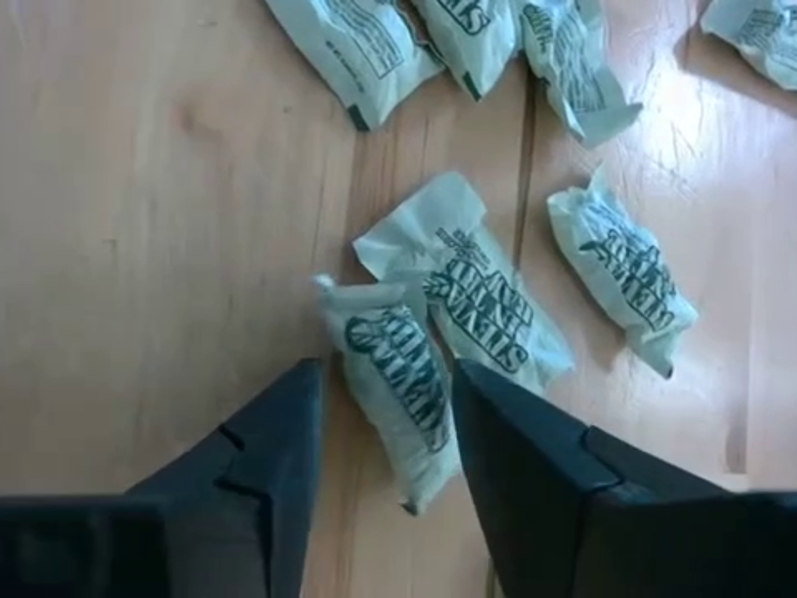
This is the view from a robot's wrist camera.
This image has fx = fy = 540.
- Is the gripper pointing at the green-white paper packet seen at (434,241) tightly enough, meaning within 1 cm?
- No
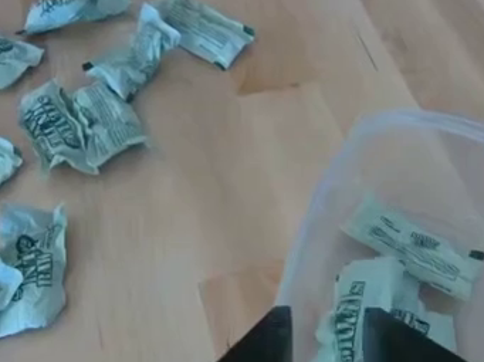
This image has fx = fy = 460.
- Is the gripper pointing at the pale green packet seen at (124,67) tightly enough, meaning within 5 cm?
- No
